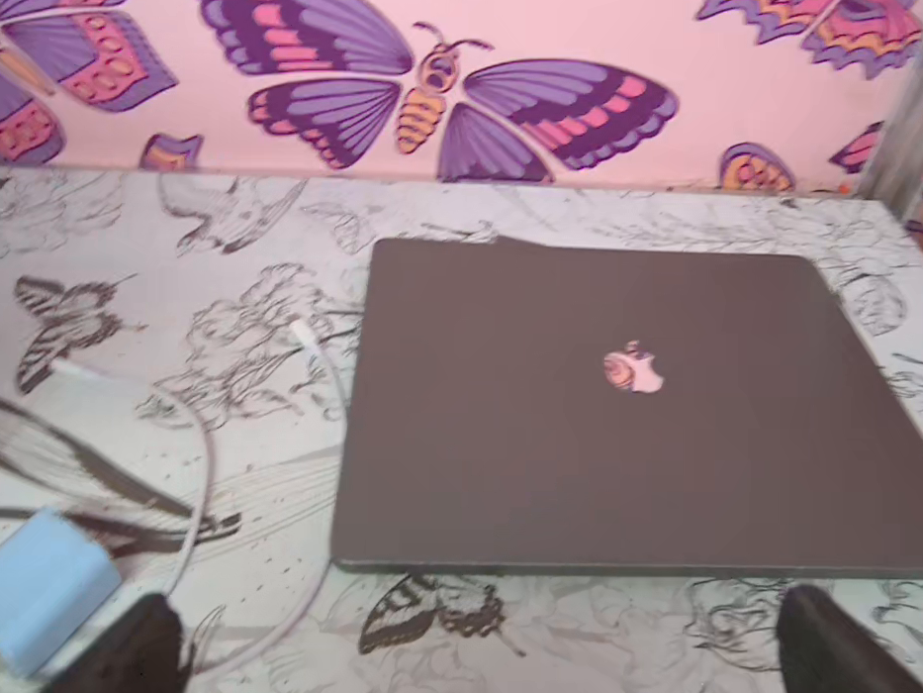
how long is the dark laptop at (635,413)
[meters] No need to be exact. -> Probably 0.30 m.
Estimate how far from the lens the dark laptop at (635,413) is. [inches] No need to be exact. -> Roughly 14 in from the viewpoint.
